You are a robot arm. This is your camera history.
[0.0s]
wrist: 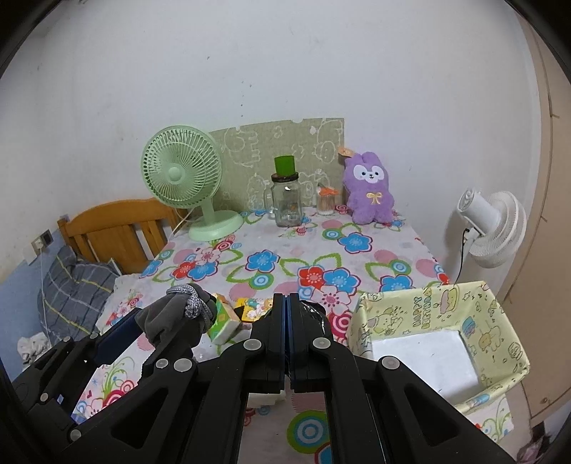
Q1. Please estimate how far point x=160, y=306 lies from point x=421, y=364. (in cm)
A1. 30.1 centimetres

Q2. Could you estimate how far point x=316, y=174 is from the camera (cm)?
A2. 65.0 centimetres

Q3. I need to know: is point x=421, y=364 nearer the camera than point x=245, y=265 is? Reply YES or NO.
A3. YES

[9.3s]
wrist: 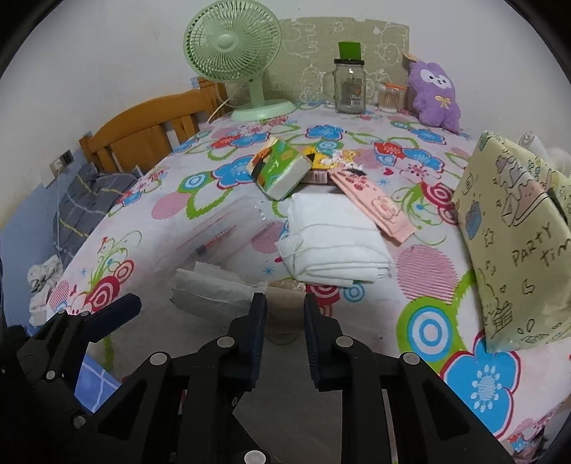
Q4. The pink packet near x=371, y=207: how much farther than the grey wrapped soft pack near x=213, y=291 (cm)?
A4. 4.6 centimetres

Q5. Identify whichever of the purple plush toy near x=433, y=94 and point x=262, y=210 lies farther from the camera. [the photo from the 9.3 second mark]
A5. The purple plush toy near x=433, y=94

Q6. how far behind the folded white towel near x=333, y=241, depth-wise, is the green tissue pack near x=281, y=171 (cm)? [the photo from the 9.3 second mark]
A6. 6.3 centimetres

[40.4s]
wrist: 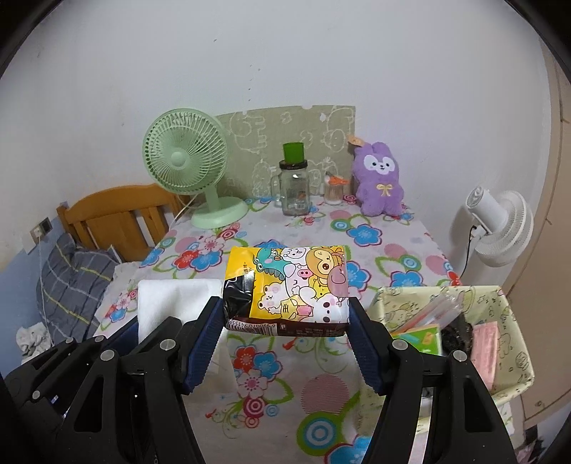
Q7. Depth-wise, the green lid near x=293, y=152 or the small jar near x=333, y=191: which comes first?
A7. The green lid

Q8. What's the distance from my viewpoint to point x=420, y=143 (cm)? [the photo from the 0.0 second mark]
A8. 55.4 centimetres

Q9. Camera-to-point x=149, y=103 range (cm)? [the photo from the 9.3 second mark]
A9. 57.1 centimetres

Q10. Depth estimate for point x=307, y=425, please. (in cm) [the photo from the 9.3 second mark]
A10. 8.9 centimetres

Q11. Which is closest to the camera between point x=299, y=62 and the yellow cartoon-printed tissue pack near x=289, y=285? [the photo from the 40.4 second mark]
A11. The yellow cartoon-printed tissue pack near x=289, y=285

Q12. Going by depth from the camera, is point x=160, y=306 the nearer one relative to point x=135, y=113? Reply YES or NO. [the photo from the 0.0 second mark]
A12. YES

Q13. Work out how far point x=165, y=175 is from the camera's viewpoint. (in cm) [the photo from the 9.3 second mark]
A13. 31.3 centimetres

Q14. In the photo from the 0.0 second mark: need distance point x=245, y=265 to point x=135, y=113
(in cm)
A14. 67.5 centimetres

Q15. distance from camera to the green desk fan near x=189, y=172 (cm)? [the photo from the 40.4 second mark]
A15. 43.2 centimetres

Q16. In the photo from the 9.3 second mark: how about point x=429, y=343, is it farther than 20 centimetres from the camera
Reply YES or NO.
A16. NO

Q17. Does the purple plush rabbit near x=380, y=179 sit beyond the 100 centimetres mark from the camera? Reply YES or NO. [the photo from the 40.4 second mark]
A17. NO

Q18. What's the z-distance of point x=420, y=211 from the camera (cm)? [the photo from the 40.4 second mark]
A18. 66.5 centimetres

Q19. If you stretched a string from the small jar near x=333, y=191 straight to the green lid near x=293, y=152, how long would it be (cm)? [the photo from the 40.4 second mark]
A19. 16.4 centimetres

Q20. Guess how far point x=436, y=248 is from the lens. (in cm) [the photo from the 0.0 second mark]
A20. 75.0 centimetres

